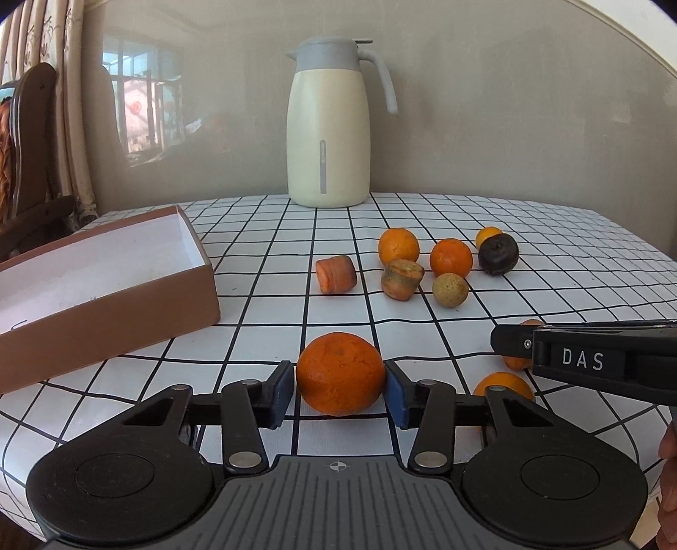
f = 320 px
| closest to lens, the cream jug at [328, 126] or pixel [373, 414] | pixel [373, 414] |
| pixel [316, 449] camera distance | 13.3 cm |
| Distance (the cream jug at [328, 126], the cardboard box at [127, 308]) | 35.7 cm |
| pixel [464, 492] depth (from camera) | 4.9 cm |
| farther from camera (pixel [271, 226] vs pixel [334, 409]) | pixel [271, 226] |
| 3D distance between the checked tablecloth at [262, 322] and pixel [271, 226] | 21.0 cm |
